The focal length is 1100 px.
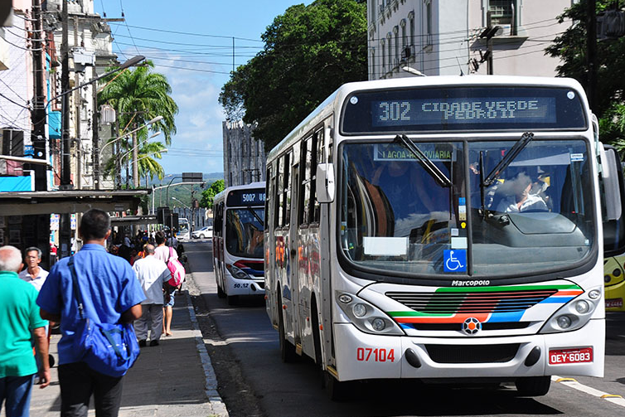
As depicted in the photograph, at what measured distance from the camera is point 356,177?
1002cm

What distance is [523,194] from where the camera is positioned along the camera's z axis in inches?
389

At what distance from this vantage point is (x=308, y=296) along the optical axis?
1158cm

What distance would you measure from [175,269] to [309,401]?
28.4ft

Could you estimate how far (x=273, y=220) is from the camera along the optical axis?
16.0m

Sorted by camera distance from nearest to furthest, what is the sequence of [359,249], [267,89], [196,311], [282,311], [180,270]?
1. [359,249]
2. [282,311]
3. [180,270]
4. [196,311]
5. [267,89]

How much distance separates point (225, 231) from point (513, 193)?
19.5m

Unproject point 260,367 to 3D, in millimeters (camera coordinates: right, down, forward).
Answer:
(-703, 2159, 14875)

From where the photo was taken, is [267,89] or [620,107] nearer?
[620,107]

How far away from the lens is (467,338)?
9.54 metres

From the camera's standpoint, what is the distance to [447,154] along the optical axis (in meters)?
10.0

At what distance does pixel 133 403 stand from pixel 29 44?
3183 centimetres

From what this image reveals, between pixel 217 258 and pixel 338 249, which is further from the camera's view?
pixel 217 258

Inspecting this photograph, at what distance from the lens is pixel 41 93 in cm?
2922

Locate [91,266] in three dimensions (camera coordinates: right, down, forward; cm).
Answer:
(-136, 36, 672)

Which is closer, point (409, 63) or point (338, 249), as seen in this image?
point (338, 249)

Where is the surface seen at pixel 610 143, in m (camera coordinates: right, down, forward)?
(9.63, -2.11, 35.67)

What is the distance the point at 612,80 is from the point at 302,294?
22.5 metres

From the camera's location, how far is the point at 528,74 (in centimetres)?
4670

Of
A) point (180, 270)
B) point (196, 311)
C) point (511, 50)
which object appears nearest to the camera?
point (180, 270)

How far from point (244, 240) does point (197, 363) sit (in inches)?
549

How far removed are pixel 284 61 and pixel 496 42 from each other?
18891 mm

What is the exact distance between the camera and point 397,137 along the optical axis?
1005 centimetres
